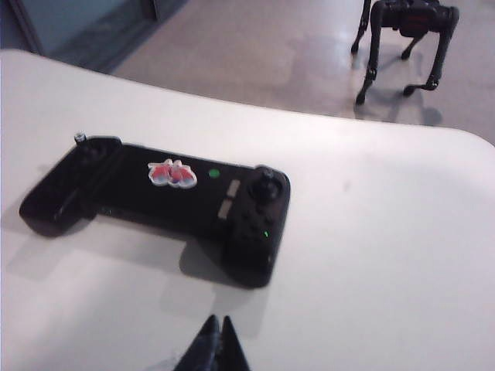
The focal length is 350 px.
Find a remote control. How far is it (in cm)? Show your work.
Pixel: (166, 204)
Opposite edges: (47, 173), (282, 233)
Span in the image = sqrt((282 - 47)^2 + (233 - 173)^2) = 243 px
Real span ≈ 21.3 cm
Distance from the camera = focal length * real span / span in the image = 350 * 21.3 / 243 = 30.7 cm
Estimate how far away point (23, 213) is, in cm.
28.9
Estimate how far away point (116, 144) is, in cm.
34.0
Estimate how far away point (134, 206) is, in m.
0.300
